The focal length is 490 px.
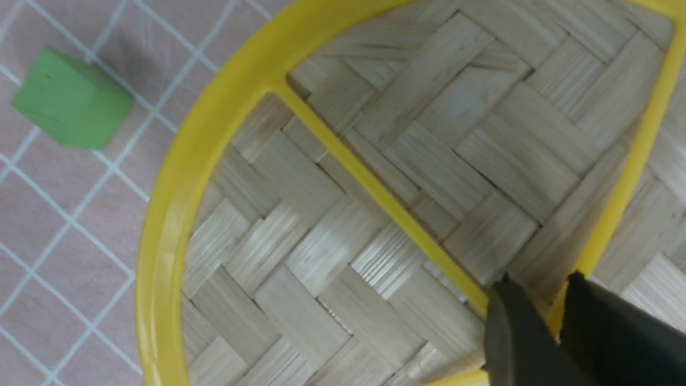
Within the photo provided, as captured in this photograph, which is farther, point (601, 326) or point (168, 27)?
point (168, 27)

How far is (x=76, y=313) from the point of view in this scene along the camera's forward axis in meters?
0.299

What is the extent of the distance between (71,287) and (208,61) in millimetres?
162

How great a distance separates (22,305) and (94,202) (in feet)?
0.263

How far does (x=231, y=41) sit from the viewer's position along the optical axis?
28.2 centimetres

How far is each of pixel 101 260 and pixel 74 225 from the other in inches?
1.05

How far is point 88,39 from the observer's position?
11.53 inches

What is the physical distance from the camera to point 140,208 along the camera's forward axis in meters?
0.294

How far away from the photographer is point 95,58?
11.53 inches

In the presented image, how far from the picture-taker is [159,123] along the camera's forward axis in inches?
11.42

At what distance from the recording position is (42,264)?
0.301 meters

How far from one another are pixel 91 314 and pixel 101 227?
0.054m

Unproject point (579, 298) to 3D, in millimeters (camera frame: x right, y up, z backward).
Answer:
(47, -20, -102)

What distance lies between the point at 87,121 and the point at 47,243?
0.286 ft

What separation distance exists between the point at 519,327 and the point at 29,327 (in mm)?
319

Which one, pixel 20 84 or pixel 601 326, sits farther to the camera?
pixel 20 84

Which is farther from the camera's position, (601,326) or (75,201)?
(75,201)

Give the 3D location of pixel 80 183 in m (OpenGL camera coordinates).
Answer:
(-0.166, 0.011, -0.297)

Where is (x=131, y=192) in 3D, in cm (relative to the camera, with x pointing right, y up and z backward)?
(-13.3, 0.6, -29.4)

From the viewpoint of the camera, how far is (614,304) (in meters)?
0.095

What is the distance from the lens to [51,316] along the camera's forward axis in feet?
0.986
